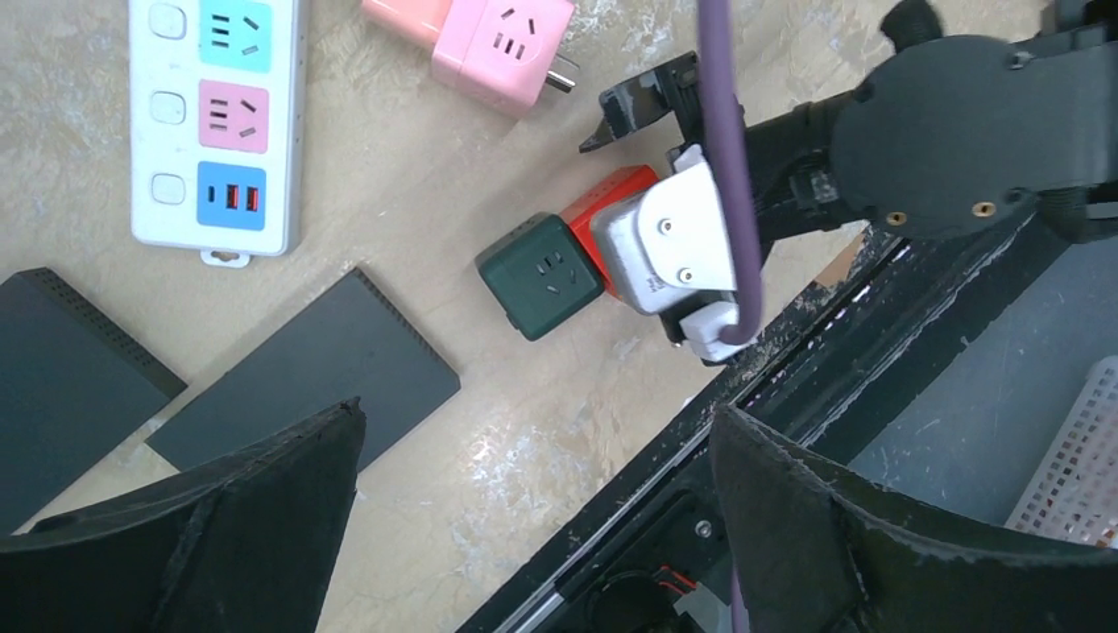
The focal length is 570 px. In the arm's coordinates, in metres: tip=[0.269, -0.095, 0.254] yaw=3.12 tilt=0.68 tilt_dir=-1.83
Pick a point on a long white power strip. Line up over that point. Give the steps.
Long white power strip: at (215, 49)
Where the gripper would land: (485, 292)
Offset right in the picture ≈ -0.140 m
Offset up in the picture ≈ 0.136 m
Picture right, in the arm's axes = (cos(yaw), sin(yaw)) = (cos(3.12), sin(3.12)) = (-1.000, 0.022)
Picture up, in the arm's axes = (-sin(yaw), cos(yaw)) = (-0.022, -1.000)
Move = offset right * picture right + offset up * picture up = -0.140 * (-1.000, 0.022) + 0.136 * (-0.022, -1.000) = (0.137, -0.139) m
Target = tip + move = (0.269, -0.095) + (0.137, -0.139) = (0.406, -0.234) m
Distance to move = sqrt(0.137^2 + (-0.139)^2) = 0.195 m
Lined up to begin with (within 0.02 m)? 0.195 >= 0.02, so no
